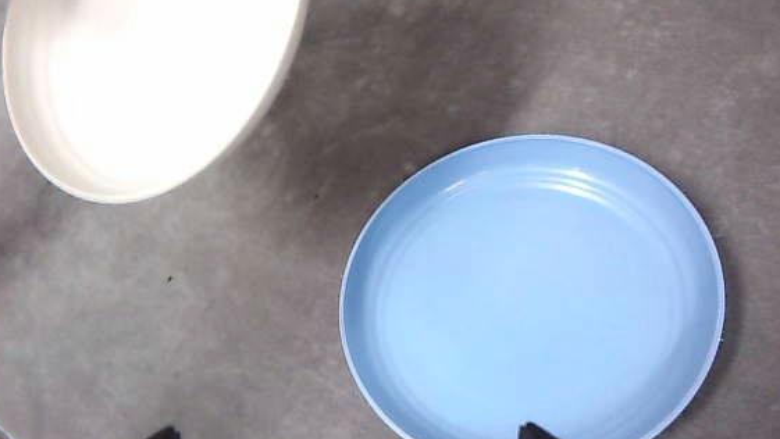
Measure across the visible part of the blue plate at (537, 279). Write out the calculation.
Physical size ~ 19.7 cm
Opposite edges: (342, 333), (722, 275)
Size in the image = sqrt((722 - 342)**2 + (333 - 275)**2) = 384 px
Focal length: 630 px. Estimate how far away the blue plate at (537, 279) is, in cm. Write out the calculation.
Distance = focal length * physical size / size in the image = 630 * 19.7 / 384 = 32.3 cm
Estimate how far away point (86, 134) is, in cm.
33.4
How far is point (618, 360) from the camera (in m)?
0.325
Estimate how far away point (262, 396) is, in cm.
39.1
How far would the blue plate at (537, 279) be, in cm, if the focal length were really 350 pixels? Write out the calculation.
Distance = focal length * physical size / size in the image = 350 * 19.7 / 384 = 18.0 cm
